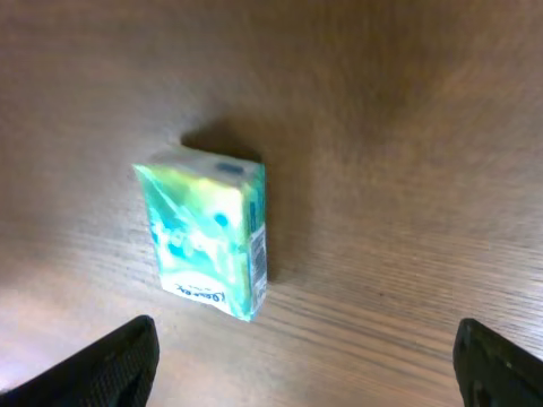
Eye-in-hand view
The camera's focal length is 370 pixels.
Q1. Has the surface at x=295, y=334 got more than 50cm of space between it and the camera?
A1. No

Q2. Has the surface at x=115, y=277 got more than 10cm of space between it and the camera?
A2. Yes

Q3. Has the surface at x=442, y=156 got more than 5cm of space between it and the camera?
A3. Yes

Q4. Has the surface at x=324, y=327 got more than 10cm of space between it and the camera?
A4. Yes

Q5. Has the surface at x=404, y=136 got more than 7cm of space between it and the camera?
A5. Yes

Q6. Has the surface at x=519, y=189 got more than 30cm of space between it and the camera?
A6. No

